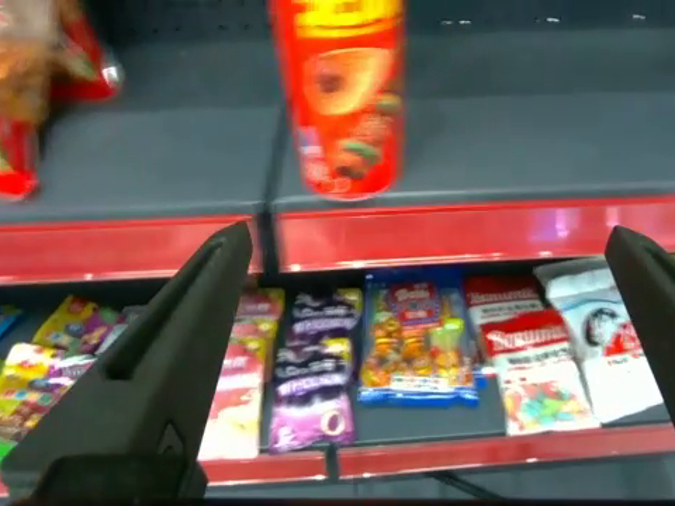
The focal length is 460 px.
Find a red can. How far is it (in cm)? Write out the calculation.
Position in the image: (342, 97)
Edges: (288, 100), (401, 100)
Apparent size = 401 - 288 = 113 px
Real size ~ 6.4 cm
Distance = focal length * real size / apparent size = 460 * 6.4 / 113 = 26.1 cm
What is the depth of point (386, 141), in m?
0.28
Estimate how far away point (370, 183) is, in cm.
29.0
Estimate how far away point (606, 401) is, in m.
0.62
